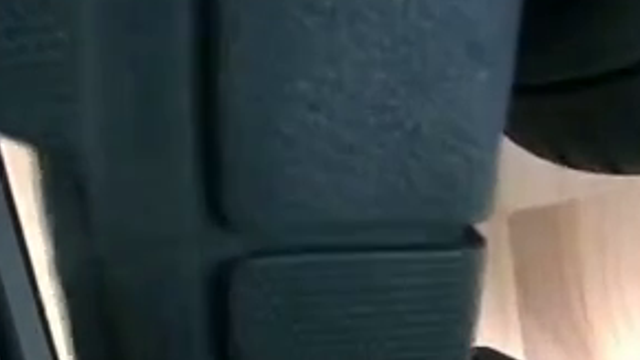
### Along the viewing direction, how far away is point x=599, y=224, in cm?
roughly 13.8 cm

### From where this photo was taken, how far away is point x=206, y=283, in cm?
roughly 5.5 cm

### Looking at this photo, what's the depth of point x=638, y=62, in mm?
roughly 68 mm

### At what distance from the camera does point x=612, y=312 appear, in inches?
roughly 5.5 in

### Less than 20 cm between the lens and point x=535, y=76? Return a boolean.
true

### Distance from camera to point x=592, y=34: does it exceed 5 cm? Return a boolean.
true

